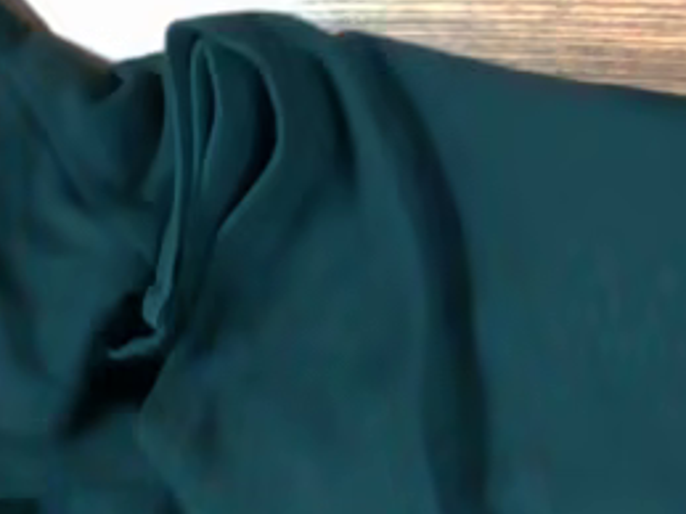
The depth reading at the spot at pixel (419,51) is 27 cm.
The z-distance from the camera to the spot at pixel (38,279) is 28 cm.
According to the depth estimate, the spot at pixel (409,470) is 27 cm from the camera.
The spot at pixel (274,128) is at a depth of 26 cm.
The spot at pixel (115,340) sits 28 cm from the camera.
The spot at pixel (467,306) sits 27 cm from the camera.
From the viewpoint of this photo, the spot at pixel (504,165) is 26 cm away.
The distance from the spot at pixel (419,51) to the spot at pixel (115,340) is 13 cm.
